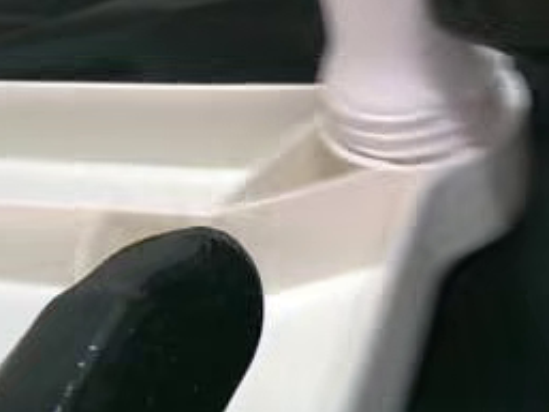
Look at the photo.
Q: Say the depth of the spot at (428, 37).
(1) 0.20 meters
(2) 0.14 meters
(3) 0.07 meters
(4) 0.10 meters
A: (1)
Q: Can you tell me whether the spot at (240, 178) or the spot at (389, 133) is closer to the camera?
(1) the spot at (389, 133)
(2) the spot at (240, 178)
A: (1)
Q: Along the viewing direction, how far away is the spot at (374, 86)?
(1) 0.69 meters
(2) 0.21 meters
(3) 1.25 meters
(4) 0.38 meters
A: (2)
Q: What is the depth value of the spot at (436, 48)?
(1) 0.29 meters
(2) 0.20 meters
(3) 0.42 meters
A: (2)
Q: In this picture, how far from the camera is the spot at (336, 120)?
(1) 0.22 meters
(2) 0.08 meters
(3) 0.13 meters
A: (1)
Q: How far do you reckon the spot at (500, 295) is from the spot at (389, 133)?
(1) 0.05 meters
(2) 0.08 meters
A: (1)
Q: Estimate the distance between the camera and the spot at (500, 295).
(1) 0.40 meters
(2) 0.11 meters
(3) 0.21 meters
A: (3)
